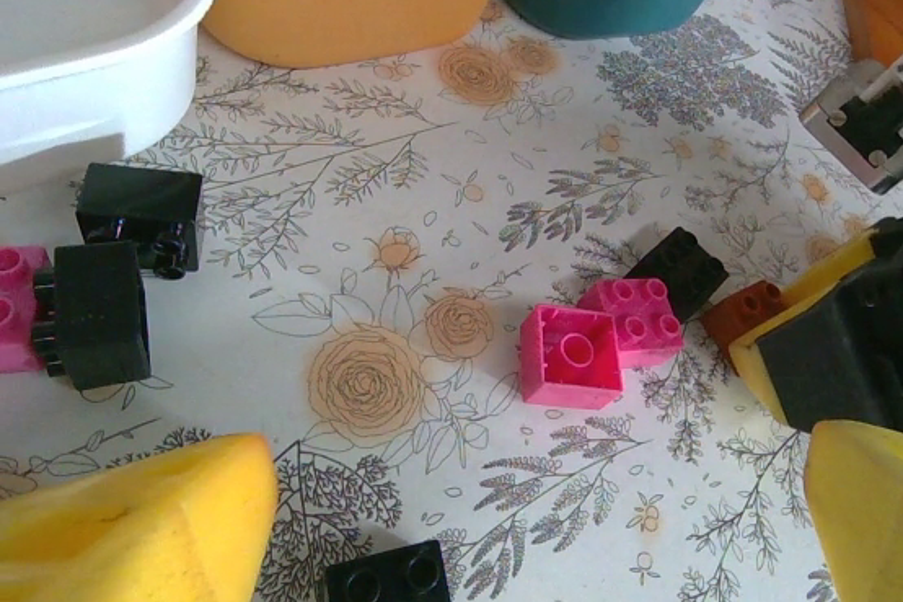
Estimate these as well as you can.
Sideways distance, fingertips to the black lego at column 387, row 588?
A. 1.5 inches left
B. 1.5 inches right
A
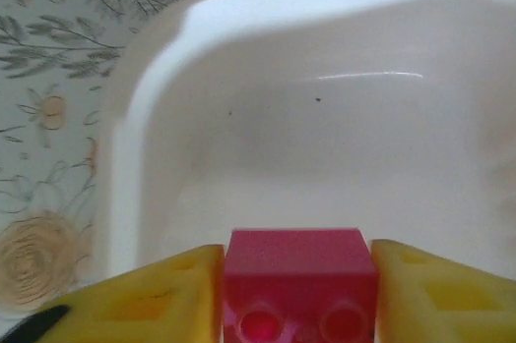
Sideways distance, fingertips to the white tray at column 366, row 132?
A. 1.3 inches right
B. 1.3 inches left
A
